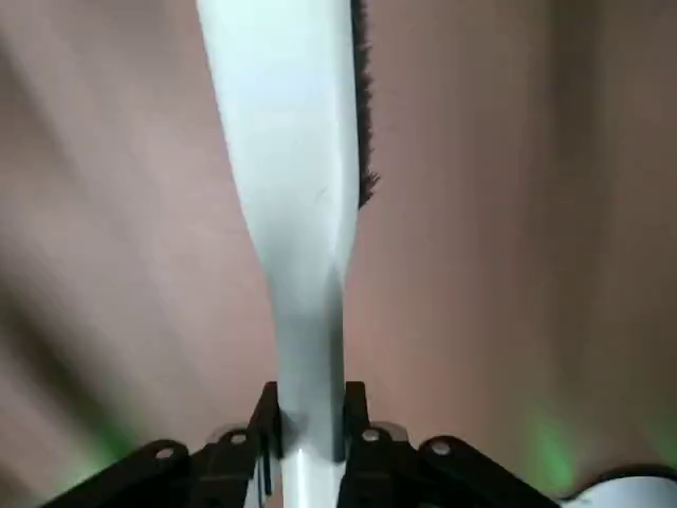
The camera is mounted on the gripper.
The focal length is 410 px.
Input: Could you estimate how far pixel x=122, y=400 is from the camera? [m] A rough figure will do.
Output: 0.54
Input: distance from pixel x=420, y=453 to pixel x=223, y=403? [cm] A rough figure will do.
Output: 48
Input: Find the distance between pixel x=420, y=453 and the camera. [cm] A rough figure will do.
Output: 11
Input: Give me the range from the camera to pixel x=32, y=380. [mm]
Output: 533
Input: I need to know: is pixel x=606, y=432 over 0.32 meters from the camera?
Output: Yep.
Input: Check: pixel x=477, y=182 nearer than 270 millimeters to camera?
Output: Nope.
